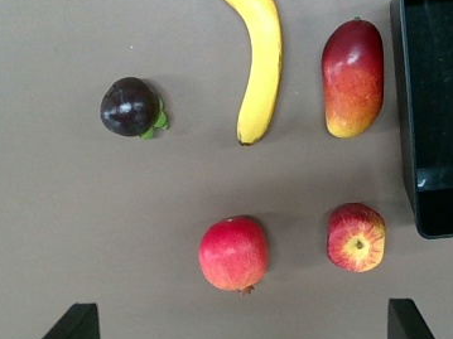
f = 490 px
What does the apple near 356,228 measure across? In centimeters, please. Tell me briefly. The span of the apple near 356,228 from edge to edge is 5.8 cm.
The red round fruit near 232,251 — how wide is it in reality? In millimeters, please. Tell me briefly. Measured across, the red round fruit near 232,251 comes to 75 mm.
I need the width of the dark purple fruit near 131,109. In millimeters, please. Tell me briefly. The real width of the dark purple fruit near 131,109 is roughly 60 mm.
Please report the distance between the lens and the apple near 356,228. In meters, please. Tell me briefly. The apple near 356,228 lies at roughly 0.511 m from the camera.
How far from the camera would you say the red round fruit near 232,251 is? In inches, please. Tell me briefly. In this image, the depth of the red round fruit near 232,251 is roughly 20.4 in.
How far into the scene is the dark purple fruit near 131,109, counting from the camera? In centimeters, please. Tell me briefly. In camera coordinates, the dark purple fruit near 131,109 has a depth of 49.9 cm.
